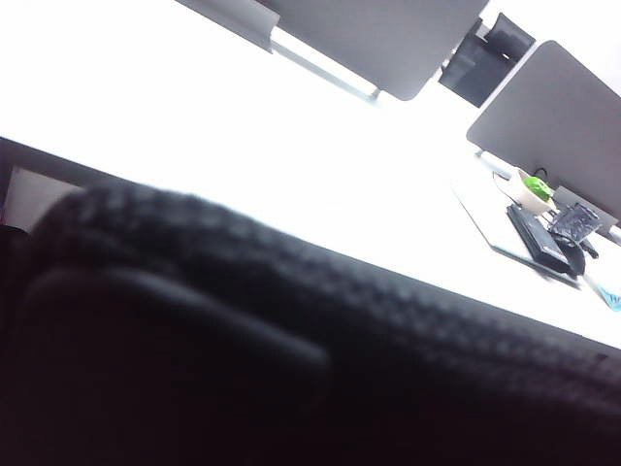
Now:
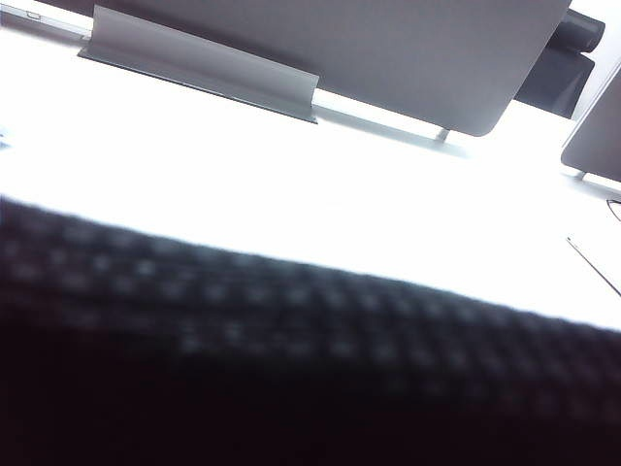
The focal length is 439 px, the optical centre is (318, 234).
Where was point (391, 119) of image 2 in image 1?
[337, 71]
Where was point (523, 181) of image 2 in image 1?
[431, 143]
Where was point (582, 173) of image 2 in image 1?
[481, 150]
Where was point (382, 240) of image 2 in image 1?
[310, 143]
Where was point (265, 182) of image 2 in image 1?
[228, 82]
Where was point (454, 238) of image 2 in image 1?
[364, 159]
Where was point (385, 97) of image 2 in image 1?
[335, 49]
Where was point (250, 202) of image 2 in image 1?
[215, 91]
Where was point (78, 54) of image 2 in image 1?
out of view
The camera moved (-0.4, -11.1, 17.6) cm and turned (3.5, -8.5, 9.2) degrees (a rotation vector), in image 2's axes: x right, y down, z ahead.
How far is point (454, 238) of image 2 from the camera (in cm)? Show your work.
Match in image 1: (364, 159)
Lens distortion: small
Corrected for the turn = (364, 159) rotated by (-3.5, 8.5, -9.2) degrees = (420, 173)
Disparity in y = 173 - 238 = -65 px
Pixels from centre = 173 - 234 = -61 px
Depth = (focal length * move down - pixels from centre * move ahead) / disparity = (439 * (-11.1) - (-61) * 17.6) / (-65) = (-4872.9 - (-1073.6)) / (-65) = -3799.3 / (-65) = 58.5 cm
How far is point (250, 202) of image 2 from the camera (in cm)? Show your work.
Match in image 1: (215, 91)
Lens distortion: small
Corrected for the turn = (215, 91) rotated by (-3.5, 8.5, -9.2) degrees = (264, 136)
Disparity in y = 136 - 202 = -66 px
Pixels from centre = 136 - 234 = -98 px
Depth = (focal length * move down - pixels from centre * move ahead) / disparity = (439 * (-11.1) - (-98) * 17.6) / (-66) = (-4872.9 - (-1724.8)) / (-66) = -3148.1 / (-66) = 47.7 cm
